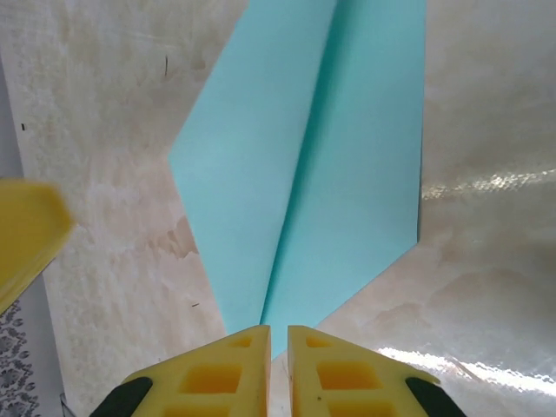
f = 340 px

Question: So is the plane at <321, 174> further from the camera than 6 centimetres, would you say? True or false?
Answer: True

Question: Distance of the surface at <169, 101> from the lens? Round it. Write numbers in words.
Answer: Twenty-two centimetres

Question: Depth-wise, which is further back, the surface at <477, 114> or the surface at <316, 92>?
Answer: The surface at <316, 92>

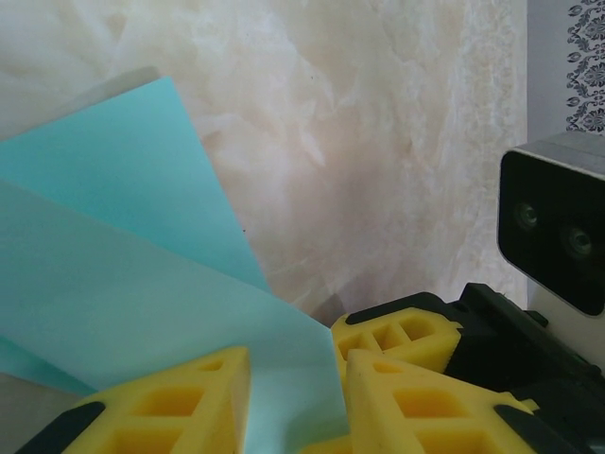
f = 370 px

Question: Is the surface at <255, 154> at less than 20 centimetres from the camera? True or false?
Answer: True

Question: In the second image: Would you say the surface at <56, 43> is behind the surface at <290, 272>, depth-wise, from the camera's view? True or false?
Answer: False

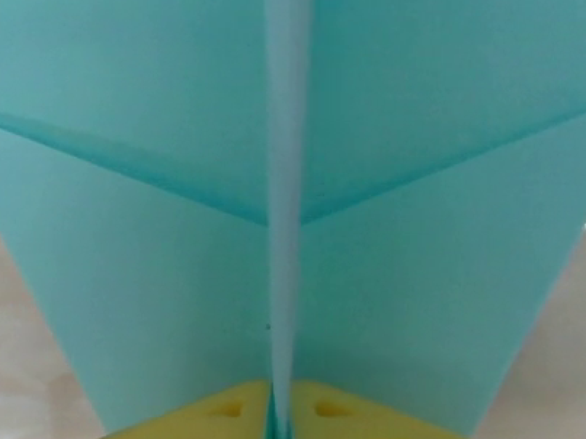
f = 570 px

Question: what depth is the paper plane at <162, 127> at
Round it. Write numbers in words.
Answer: Nine centimetres

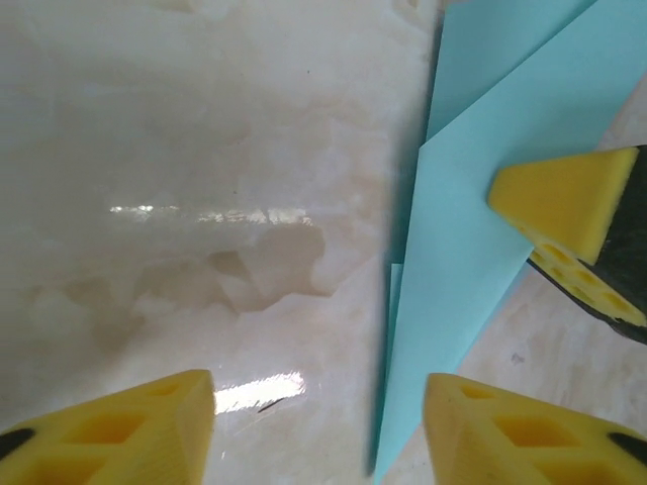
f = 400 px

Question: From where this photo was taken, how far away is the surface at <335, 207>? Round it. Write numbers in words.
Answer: Fourteen centimetres

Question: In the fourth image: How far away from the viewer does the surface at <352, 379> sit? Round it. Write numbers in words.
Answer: Fifteen centimetres

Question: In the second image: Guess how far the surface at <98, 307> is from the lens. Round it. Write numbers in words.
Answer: Seven centimetres

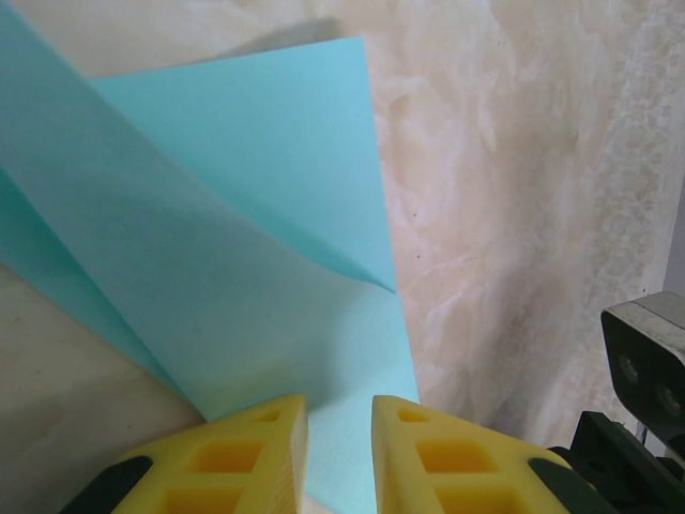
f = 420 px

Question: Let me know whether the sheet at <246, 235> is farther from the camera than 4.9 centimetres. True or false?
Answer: True

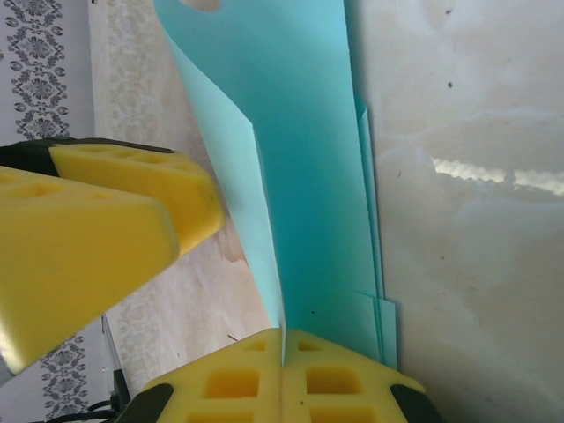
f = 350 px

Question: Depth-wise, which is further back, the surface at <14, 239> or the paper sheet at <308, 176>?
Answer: The paper sheet at <308, 176>

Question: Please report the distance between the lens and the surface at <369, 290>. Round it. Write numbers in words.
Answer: Eight centimetres

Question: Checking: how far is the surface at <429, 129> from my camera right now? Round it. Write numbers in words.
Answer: Seven centimetres

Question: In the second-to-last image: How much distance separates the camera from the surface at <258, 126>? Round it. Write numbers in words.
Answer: Eight centimetres

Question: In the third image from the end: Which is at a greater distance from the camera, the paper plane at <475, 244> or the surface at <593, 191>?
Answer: The paper plane at <475, 244>

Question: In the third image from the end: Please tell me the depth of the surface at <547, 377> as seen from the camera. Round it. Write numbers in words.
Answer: Twenty-four centimetres

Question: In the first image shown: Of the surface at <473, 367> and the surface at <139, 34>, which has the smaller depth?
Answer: The surface at <473, 367>

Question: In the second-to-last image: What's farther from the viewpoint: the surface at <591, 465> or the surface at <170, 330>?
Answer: The surface at <591, 465>

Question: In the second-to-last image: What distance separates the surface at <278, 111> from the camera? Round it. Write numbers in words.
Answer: Eight centimetres

